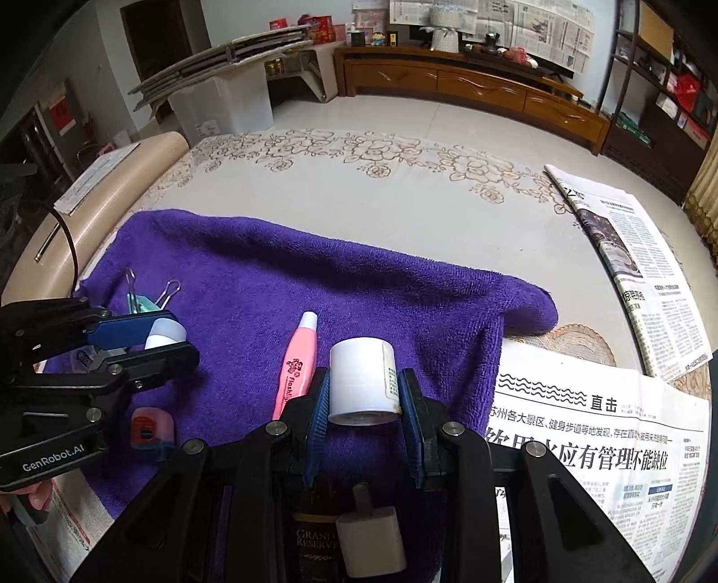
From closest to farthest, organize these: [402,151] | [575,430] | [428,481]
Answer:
1. [428,481]
2. [575,430]
3. [402,151]

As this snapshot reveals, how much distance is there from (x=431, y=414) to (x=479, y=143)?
4.570 feet

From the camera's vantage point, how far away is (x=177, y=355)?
11.1 centimetres

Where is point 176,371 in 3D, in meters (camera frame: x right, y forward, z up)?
(-0.093, 0.111, -0.032)

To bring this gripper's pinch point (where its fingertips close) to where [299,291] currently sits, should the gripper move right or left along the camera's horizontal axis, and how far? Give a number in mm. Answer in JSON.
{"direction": "left", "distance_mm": 42}

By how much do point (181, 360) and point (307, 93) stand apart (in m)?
2.185

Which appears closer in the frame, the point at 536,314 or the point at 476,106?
the point at 536,314

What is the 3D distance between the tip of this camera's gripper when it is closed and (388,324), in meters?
0.040

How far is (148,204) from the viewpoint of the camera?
27.1 centimetres

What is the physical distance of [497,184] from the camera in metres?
0.233

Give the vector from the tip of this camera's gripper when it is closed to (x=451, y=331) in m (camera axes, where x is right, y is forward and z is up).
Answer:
(0.042, 0.004, 0.024)

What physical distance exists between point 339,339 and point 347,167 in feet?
0.614

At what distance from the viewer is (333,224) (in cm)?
21.0

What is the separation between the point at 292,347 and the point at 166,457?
10.3 centimetres

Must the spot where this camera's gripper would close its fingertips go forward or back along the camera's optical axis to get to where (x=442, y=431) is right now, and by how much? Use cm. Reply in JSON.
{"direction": "back", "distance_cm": 5.0}

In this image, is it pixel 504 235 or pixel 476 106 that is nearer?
pixel 504 235

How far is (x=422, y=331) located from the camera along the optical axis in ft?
0.482

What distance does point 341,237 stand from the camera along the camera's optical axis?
202 millimetres

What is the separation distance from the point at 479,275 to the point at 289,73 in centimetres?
204.7

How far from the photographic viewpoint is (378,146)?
27.6cm

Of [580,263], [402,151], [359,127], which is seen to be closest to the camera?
[580,263]

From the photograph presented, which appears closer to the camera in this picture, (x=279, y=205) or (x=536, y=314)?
(x=536, y=314)

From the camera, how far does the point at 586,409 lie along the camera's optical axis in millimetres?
121

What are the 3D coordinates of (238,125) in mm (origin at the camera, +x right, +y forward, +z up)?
(-640, 1074, 917)

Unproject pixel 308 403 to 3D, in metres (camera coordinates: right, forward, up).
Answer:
(-0.020, 0.092, -0.034)

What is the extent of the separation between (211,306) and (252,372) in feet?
0.203

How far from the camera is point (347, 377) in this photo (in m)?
0.105
